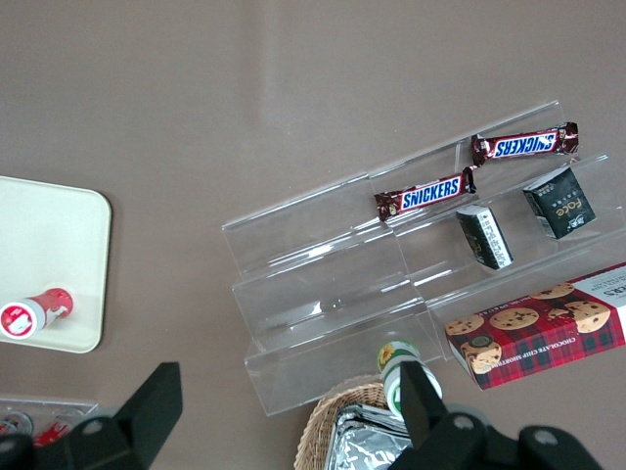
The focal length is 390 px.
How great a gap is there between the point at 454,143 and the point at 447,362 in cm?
32.4

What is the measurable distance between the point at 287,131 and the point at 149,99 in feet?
0.654

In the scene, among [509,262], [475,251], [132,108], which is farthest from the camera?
[132,108]

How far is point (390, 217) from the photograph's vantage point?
52.6 centimetres

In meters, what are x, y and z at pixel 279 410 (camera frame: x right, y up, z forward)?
(-0.049, -0.219, 0.476)

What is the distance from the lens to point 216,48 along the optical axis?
54.3cm

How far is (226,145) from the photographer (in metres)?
0.559

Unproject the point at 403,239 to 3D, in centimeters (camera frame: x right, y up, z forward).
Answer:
(12.5, -1.1, 57.5)

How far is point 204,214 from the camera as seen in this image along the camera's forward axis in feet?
1.874

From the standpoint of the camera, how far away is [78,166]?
1.857ft

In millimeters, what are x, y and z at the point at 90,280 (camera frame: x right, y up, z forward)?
(-342, -72, 584)

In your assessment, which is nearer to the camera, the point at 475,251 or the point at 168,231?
the point at 475,251

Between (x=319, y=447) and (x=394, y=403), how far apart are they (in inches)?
12.03

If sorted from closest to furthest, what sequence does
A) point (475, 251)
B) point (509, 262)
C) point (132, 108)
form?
point (509, 262), point (475, 251), point (132, 108)

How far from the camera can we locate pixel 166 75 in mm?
548

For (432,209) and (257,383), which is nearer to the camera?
(257,383)

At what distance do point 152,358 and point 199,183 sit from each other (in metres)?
0.286

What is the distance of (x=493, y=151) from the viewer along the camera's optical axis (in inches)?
20.43

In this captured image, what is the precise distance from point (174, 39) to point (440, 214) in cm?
44.7

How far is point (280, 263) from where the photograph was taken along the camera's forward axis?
1.884ft

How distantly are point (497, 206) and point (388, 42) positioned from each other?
0.277 metres

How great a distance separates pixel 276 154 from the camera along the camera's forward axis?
0.560m

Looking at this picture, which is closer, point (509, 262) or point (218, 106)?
point (509, 262)
